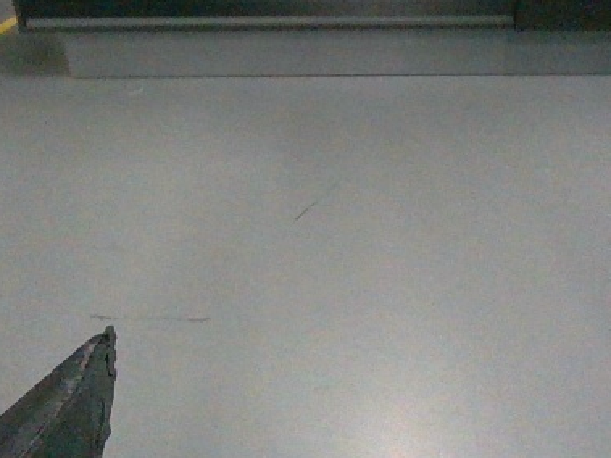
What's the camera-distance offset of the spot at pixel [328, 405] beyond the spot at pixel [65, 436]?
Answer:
about 76.0cm
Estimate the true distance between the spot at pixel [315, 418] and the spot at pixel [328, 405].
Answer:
about 2.5cm
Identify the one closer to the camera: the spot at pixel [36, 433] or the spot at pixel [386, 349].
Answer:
the spot at pixel [36, 433]
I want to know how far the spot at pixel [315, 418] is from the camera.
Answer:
about 82.8cm
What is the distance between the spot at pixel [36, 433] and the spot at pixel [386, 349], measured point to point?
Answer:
about 87.1cm
